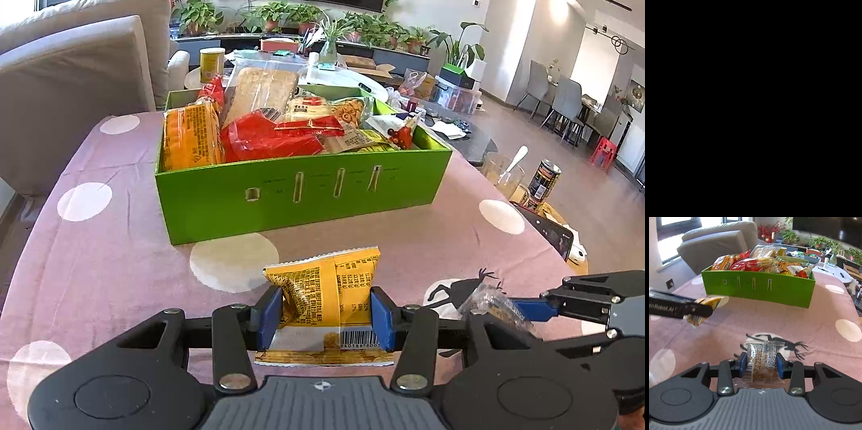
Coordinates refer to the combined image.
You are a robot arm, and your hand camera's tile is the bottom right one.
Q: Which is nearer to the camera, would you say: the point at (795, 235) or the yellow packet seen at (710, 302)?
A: the yellow packet seen at (710, 302)
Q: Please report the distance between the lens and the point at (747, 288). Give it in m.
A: 0.265 m
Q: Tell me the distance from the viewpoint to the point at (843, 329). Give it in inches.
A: 7.9 in
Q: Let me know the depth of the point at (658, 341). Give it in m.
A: 0.192 m
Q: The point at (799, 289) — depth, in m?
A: 0.230 m
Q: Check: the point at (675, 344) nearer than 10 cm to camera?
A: no
